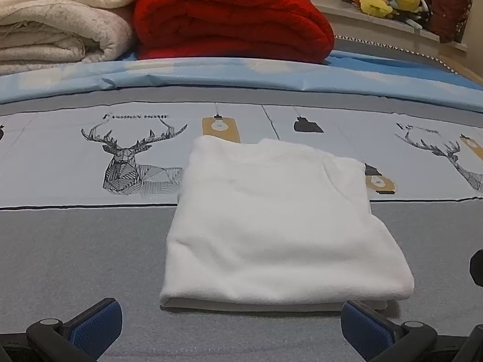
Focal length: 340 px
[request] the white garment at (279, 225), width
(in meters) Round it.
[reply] ~0.23 meters
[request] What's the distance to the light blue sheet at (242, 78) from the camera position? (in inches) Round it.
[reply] ~30 inches
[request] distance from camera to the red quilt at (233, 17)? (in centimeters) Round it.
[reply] ~79 centimeters
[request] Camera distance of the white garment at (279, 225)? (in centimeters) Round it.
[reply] ~34 centimeters
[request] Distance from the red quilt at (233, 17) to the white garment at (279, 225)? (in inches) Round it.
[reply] ~28 inches
